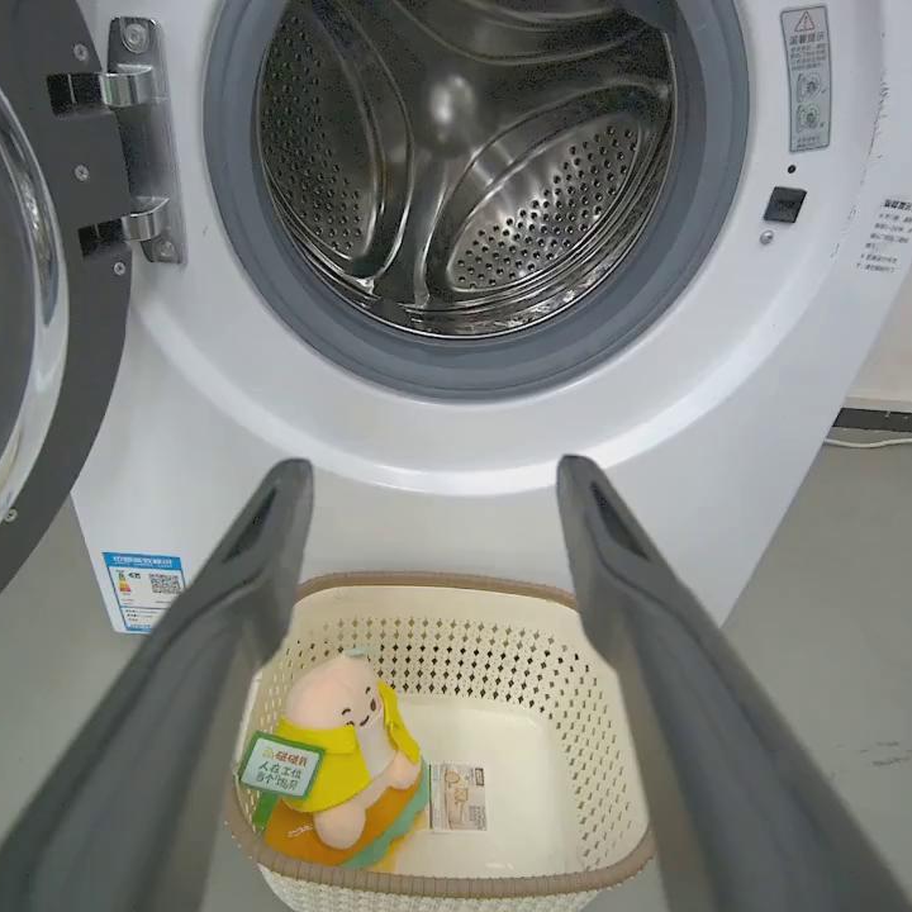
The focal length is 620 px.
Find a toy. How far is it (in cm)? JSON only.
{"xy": [345, 720], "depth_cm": 43.6}
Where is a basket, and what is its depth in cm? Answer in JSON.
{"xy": [490, 666], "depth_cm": 58.5}
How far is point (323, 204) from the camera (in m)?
0.743
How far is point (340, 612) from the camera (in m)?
0.541
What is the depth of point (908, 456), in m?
1.072
